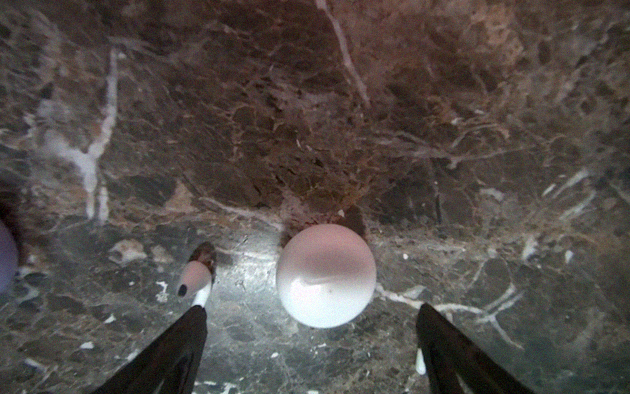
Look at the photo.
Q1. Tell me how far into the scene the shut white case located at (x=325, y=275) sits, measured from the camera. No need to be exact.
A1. 4 inches

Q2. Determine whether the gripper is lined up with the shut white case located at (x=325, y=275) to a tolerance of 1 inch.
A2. Yep

